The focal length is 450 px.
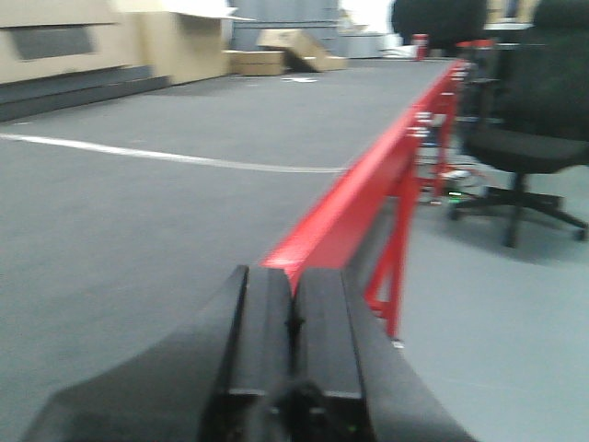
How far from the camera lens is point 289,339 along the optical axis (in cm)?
9.5

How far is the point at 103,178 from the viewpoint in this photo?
27.23 inches

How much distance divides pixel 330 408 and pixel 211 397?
20 millimetres

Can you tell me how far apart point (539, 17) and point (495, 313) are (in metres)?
1.478

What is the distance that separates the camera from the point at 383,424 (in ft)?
0.215

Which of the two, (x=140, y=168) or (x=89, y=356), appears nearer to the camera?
(x=89, y=356)

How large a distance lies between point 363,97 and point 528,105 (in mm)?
1348

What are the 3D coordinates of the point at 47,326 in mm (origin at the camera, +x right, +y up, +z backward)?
(-180, -97, -346)

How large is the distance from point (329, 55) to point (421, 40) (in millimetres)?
628

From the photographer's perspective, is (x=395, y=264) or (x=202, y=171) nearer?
(x=202, y=171)

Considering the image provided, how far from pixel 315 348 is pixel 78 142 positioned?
0.913 meters

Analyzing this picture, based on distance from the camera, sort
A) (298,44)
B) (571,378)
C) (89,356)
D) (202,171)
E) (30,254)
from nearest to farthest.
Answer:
1. (89,356)
2. (30,254)
3. (202,171)
4. (571,378)
5. (298,44)

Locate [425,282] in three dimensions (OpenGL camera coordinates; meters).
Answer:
(0.565, -0.335, -1.829)

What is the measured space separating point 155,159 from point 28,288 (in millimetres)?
413

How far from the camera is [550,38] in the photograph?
7.238 ft

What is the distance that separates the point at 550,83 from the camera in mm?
2194

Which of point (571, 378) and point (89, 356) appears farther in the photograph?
point (571, 378)

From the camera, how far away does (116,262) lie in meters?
0.442

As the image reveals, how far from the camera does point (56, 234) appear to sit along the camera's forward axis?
0.504 meters

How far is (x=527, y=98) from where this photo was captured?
2.262 meters

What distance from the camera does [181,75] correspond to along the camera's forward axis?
1666mm

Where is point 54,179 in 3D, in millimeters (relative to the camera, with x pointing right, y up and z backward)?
(-347, 30, -688)

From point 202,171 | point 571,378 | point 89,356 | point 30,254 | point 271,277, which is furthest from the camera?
point 571,378
